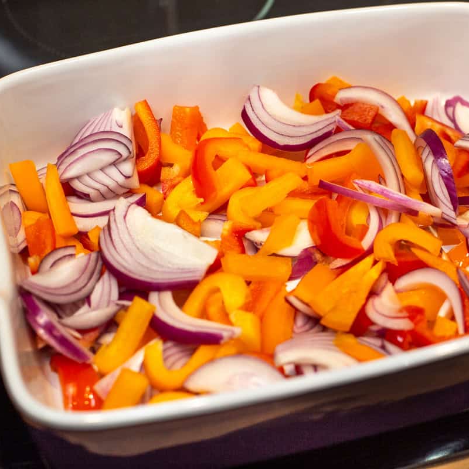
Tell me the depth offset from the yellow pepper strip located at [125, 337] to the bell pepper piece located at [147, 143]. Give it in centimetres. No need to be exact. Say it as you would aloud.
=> Eight centimetres
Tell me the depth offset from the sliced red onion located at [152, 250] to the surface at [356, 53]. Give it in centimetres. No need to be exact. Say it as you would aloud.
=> Eight centimetres
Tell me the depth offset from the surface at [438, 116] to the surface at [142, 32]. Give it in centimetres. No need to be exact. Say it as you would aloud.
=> Eleven centimetres
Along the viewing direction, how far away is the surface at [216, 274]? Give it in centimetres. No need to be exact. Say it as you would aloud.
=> Fifty-four centimetres
